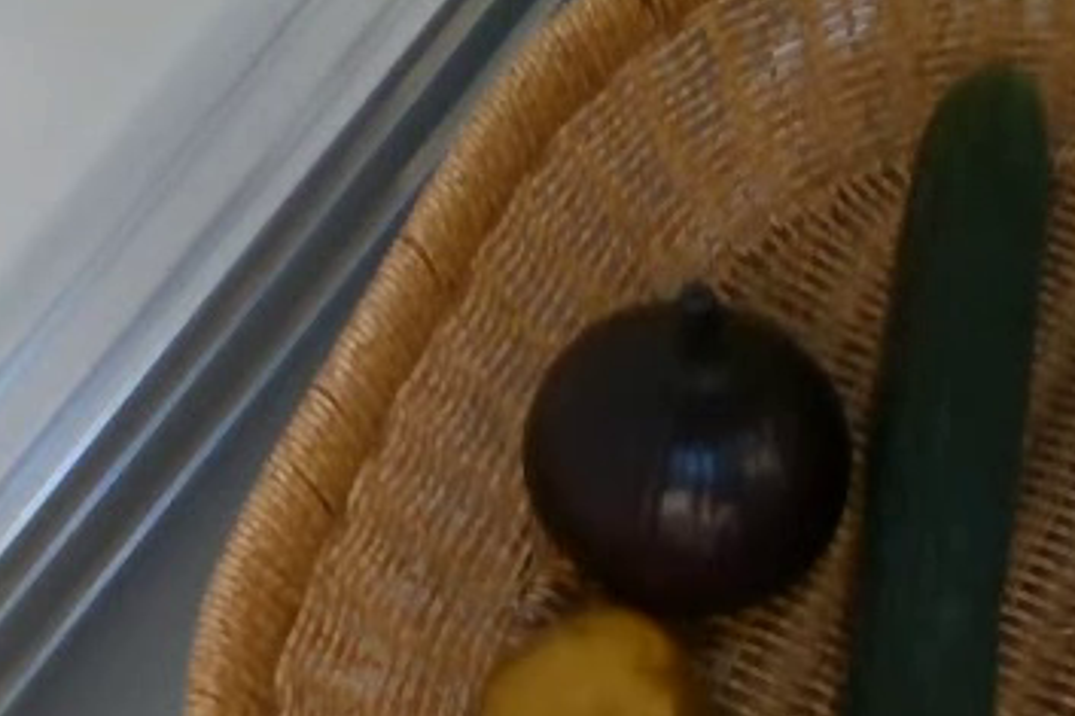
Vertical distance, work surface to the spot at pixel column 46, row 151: 3.9 cm
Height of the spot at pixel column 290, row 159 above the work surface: 0.0 cm
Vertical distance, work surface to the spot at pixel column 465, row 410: 5.2 cm
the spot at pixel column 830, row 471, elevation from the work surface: 6.2 cm
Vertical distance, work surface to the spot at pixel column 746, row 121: 4.6 cm
